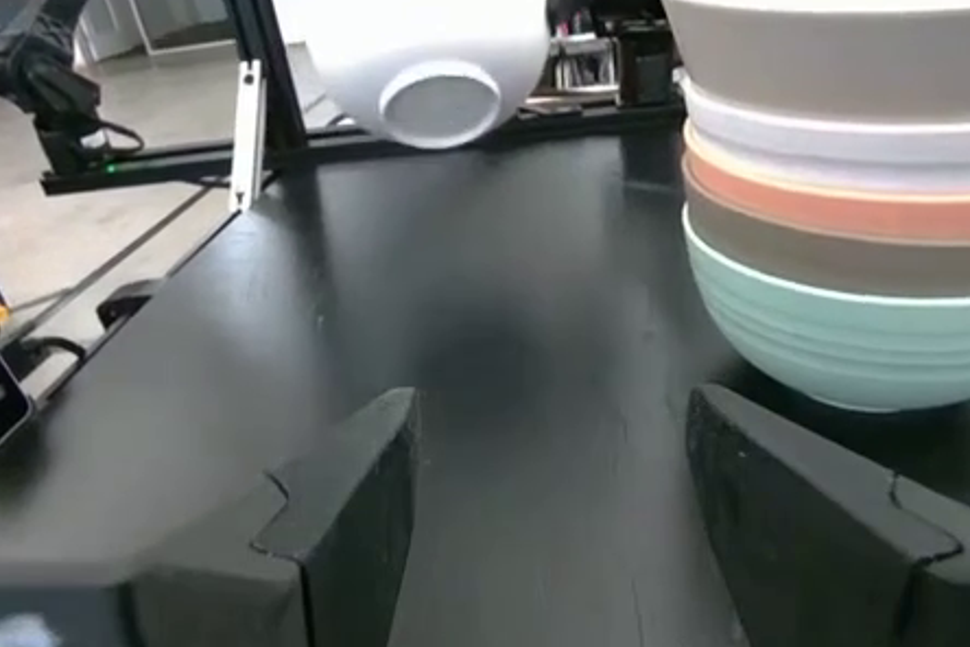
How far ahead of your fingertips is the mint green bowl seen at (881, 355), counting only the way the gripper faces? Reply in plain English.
In the gripper's forward direction, the gap from the tips to the mint green bowl seen at (881, 355) measures 0.111m.

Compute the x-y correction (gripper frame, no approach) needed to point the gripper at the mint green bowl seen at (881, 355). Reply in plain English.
In the end effector's frame, pointing the fingers straight at the mint green bowl seen at (881, 355) calls for a shift of 0.118m right and 0.043m down.

